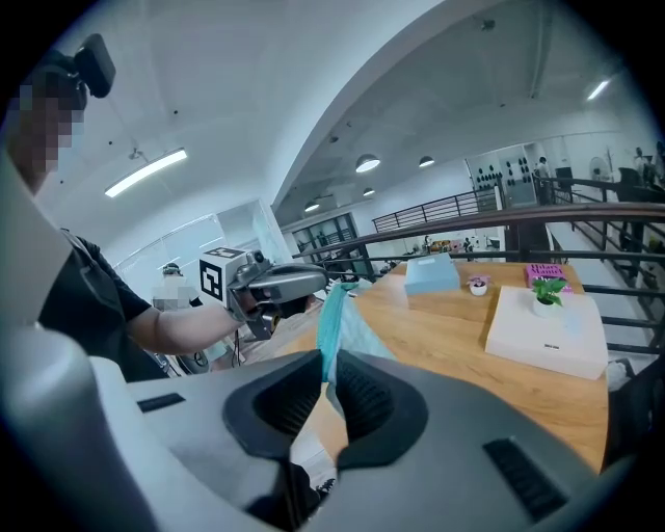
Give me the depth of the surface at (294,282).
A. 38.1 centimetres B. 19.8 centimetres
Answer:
B
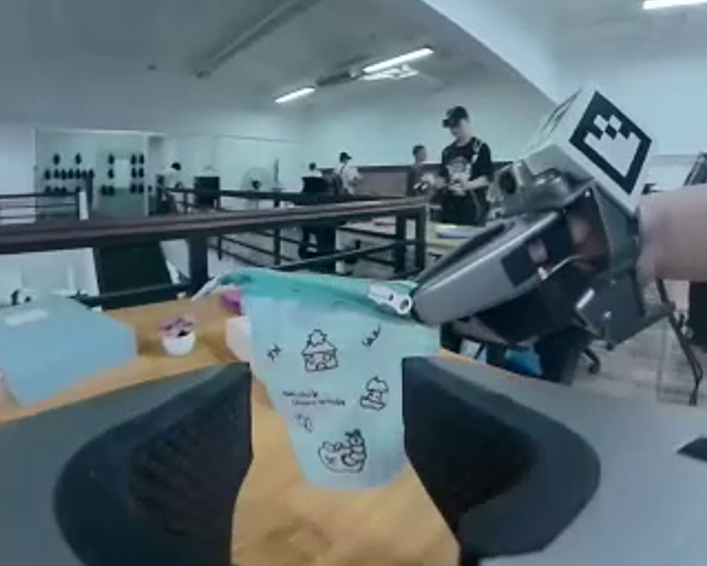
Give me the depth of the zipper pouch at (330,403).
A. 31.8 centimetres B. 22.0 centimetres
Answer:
B
